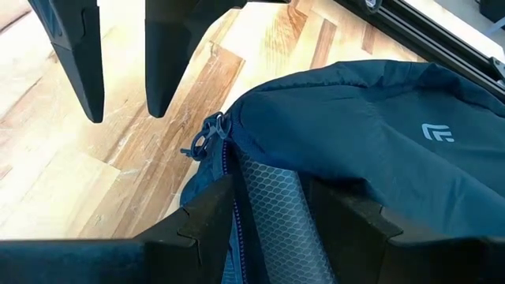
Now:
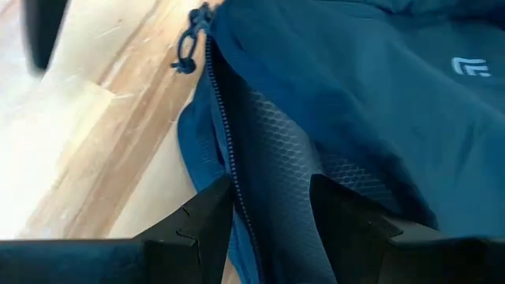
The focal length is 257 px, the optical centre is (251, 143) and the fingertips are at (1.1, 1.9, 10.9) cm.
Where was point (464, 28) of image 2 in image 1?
[427, 96]
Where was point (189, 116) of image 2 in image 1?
[191, 189]
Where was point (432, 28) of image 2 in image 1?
[400, 97]
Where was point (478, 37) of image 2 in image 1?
[439, 105]
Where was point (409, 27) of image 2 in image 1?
[382, 95]
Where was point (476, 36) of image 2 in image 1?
[438, 104]
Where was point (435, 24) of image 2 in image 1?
[403, 94]
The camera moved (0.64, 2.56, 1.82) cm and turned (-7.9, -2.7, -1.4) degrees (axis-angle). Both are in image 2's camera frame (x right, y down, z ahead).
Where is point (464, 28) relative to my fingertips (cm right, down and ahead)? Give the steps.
In image 1: (427, 96)
Lens distortion: small
Corrected for the turn = (427, 96) rotated by (7.9, 2.7, 1.4) degrees = (454, 61)
Disparity in y = 61 − 28 = 33 px
Pixels from centre = 61 − 143 = -82 px
Depth = (focal length × move down − pixels from centre × move ahead) / disparity = (257 × 2.56 − (-82) × 1.82) / 33 = (657.92 − (-149.24)) / 33 = 807.16 / 33 = 24.5 cm
Right of the camera ≈ 20.6 cm
Down from the camera ≈ -11.1 cm
Offset = (right, down, depth) − fingertips = (20.6, -11.1, 24.5) − (1.1, 1.9, 10.9) = (19.5, -13.0, 13.6) cm
If I closed now, would that point be between the fingertips? no
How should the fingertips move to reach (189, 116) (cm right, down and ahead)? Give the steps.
In image 1: (191, 189)
Lens distortion: small
Corrected for the turn = (191, 189) rotated by (7.9, 2.7, 1.4) degrees = (204, 152)
Disparity in y = 152 − 116 = 36 px
Pixels from centre = 152 − 143 = 9 px
Depth = (focal length × move down − pixels from centre × move ahead) / disparity = (257 × 2.56 − 9 × 1.82) / 36 = (657.92 − 16.38) / 36 = 641.54 / 36 = 17.8 cm
Right of the camera = (x − centre x) × depth / focal length = (189 − 251) × 17.8 / 257 = -4.3 cm
Down from the camera = (y − centre y) × depth / focal length = (116 − 143) × 17.8 / 257 = -1.9 cm
Offset = (right, down, depth) − fingertips = (-4.3, -1.9, 17.8) − (1.1, 1.9, 10.9) = (-5.4, -3.8, 6.9) cm
If I closed now, would that point be between the fingertips? no
